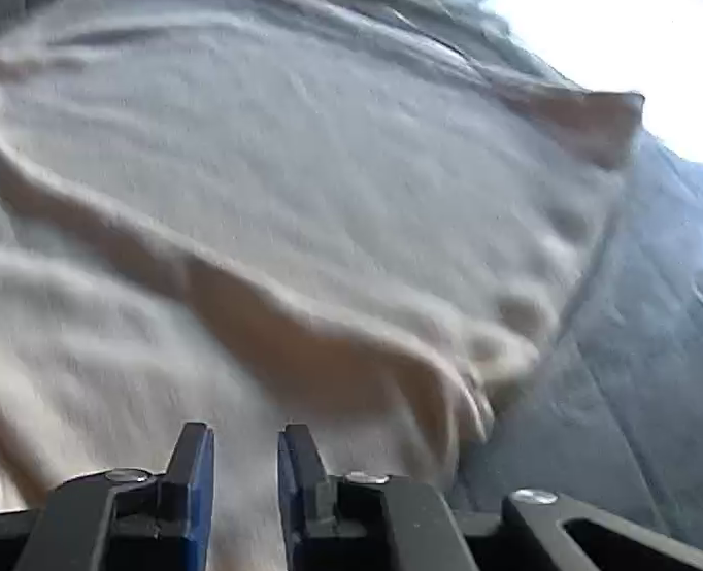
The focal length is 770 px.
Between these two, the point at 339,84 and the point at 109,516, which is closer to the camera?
the point at 109,516

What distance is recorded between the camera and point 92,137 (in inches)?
11.62

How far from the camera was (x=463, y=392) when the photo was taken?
0.219 meters

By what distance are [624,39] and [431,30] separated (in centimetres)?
13.2

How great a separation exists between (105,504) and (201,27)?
32.7 centimetres

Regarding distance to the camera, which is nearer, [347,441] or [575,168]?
[347,441]

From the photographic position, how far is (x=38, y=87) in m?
0.315

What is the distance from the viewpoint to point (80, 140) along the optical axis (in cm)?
29.4

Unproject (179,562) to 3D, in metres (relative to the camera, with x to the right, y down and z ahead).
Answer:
(-0.021, 0.035, 0.090)

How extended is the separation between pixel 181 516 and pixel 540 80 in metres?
0.341

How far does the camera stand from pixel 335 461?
0.211 m

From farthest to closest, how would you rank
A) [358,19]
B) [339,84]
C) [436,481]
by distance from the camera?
1. [358,19]
2. [339,84]
3. [436,481]

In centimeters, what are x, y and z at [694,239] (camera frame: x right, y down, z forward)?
(15.1, -1.9, 31.2)

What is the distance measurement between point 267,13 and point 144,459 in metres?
0.269

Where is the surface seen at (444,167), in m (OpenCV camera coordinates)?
(0.039, -0.048, 0.315)

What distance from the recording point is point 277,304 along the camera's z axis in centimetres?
24.0

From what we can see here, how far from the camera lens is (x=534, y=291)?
270 mm

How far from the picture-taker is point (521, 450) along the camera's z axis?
0.745 ft

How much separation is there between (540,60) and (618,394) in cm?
22.1

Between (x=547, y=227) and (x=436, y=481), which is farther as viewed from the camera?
(x=547, y=227)

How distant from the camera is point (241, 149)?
304 mm

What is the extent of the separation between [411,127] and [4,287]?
0.186 metres

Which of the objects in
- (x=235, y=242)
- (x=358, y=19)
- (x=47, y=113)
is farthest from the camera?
(x=358, y=19)
